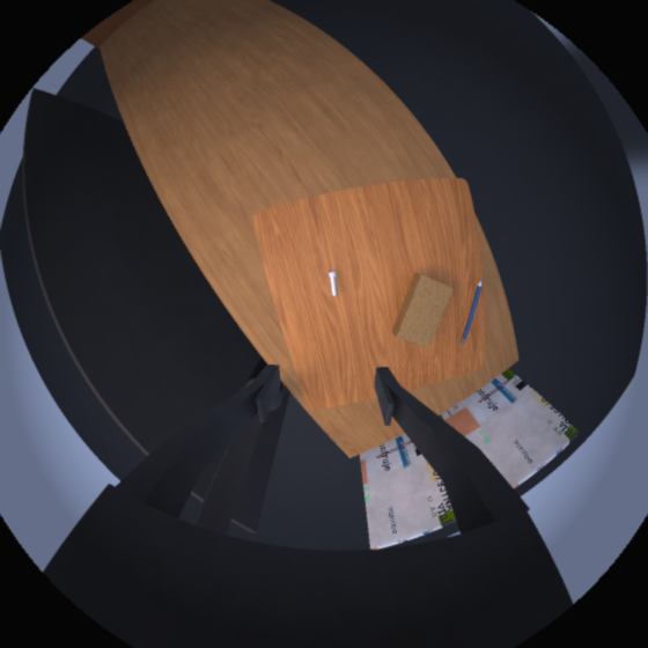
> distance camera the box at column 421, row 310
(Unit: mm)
391 mm
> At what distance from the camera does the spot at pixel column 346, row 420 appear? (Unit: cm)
51.2 cm
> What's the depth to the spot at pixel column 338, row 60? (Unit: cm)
26.1 cm
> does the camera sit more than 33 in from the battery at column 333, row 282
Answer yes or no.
no
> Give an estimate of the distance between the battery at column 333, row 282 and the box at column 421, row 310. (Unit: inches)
6.5 in
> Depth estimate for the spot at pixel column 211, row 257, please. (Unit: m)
0.403 m
